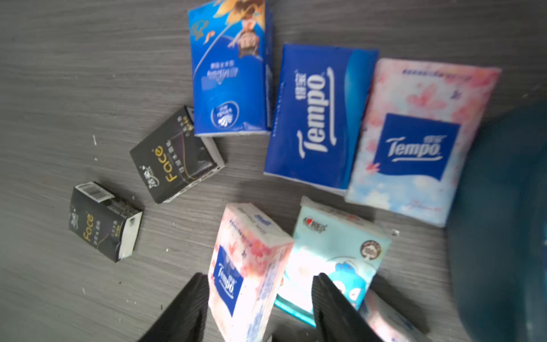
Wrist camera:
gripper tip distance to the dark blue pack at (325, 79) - 10.3 cm
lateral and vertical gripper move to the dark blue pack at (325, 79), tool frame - 3.1 cm right; 8.3 cm up
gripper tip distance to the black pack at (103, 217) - 16.2 cm
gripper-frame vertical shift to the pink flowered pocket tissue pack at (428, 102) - 7.4 cm up
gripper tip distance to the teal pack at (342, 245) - 4.7 cm
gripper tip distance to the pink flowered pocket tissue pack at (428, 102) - 11.3 cm
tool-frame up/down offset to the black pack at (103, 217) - 2.1 cm down
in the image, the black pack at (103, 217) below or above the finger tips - above
